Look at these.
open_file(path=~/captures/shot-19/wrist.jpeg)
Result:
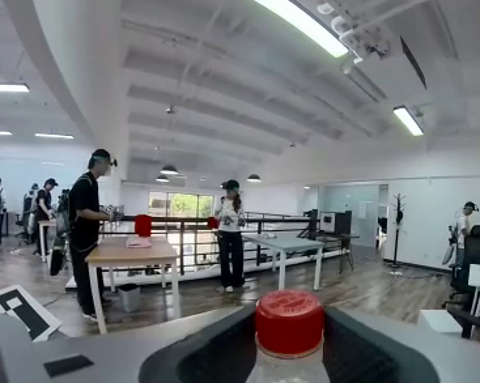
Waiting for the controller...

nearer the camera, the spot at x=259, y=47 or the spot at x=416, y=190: The spot at x=259, y=47.
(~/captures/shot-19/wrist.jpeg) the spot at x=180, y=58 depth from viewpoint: 10 feet.
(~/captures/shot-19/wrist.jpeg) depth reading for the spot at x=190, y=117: 18 feet.
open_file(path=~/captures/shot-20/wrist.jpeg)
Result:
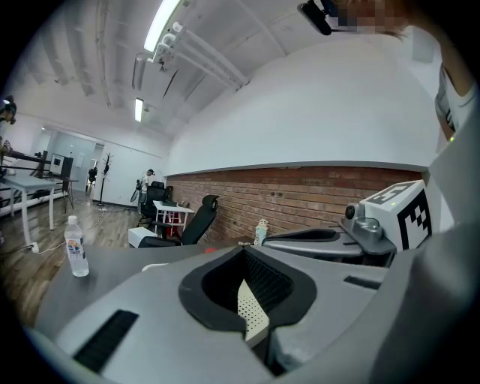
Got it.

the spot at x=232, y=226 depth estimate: 4 feet.
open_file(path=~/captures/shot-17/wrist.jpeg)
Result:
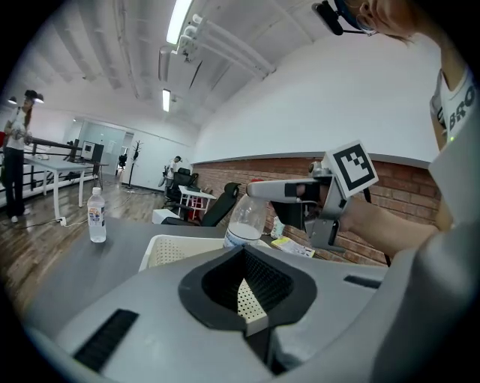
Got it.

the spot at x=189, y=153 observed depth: 14 feet.
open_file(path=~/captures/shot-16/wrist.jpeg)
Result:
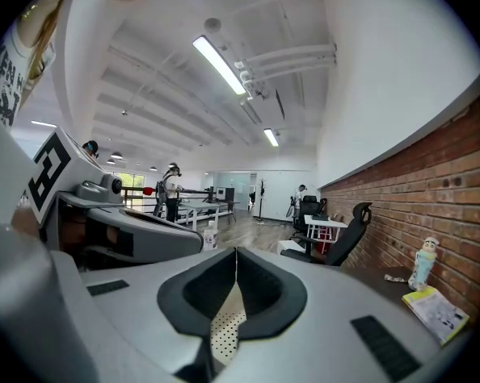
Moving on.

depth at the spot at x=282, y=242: 7 feet.
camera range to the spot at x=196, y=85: 7 feet.
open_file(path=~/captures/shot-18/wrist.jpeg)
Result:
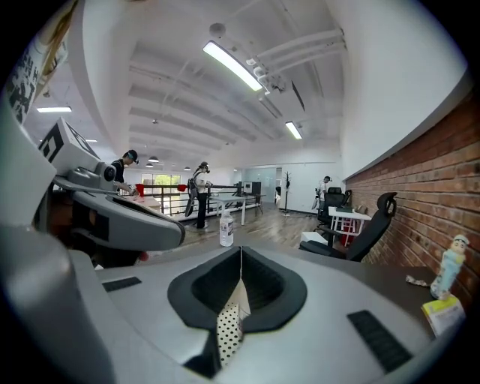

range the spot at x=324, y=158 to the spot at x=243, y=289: 16 feet.
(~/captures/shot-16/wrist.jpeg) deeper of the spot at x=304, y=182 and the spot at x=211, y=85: The spot at x=304, y=182.
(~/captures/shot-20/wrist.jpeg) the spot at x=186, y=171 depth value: 7 feet.
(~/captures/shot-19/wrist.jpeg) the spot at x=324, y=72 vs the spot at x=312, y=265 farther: The spot at x=312, y=265.
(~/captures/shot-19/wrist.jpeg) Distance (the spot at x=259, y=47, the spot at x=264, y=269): 13 feet.
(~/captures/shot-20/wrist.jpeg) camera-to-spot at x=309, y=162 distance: 2 feet.
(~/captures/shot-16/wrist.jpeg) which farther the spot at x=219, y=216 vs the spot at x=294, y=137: The spot at x=219, y=216.
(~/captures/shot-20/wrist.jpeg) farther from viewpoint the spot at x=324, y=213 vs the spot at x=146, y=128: The spot at x=146, y=128.
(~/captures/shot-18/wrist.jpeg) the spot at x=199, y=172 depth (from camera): 8 feet.
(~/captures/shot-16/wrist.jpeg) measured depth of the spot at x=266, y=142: 17 feet.
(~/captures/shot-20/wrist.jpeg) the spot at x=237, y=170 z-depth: 4 feet.
